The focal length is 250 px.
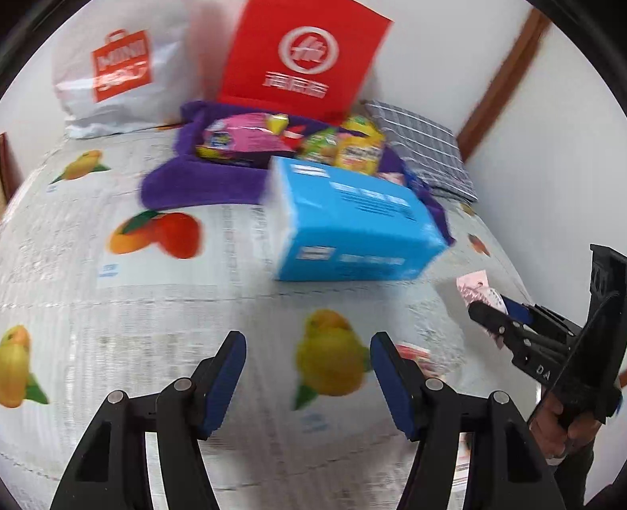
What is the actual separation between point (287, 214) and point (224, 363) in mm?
100

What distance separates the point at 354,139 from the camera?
0.865 feet

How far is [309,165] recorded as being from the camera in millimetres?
193

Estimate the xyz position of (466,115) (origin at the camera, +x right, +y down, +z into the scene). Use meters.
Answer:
(0.471, -0.441, 0.556)

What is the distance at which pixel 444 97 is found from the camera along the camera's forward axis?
498mm

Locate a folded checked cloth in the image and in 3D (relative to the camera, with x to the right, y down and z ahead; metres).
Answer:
[424, 135], at (0.273, -0.297, 0.509)

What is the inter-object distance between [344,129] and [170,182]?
32.3cm

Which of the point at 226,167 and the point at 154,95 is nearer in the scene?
the point at 226,167

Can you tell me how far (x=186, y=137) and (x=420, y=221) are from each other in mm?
247

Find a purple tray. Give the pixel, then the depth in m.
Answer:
[201,183], 0.187 m

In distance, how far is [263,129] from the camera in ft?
0.719

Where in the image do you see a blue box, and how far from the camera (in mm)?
[352,227], 162 mm

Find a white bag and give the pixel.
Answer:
(112, 72)

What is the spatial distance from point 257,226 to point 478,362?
0.857ft

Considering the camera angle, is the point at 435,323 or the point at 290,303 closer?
the point at 290,303

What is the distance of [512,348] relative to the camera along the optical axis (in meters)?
0.128

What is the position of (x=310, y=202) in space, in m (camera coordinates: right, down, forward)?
(-0.002, -0.035, 0.161)

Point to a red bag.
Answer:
(304, 56)

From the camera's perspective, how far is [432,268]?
0.270 m

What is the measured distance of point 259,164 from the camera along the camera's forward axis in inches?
9.16

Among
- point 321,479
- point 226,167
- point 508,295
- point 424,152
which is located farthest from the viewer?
point 424,152

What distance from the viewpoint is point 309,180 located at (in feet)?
0.579
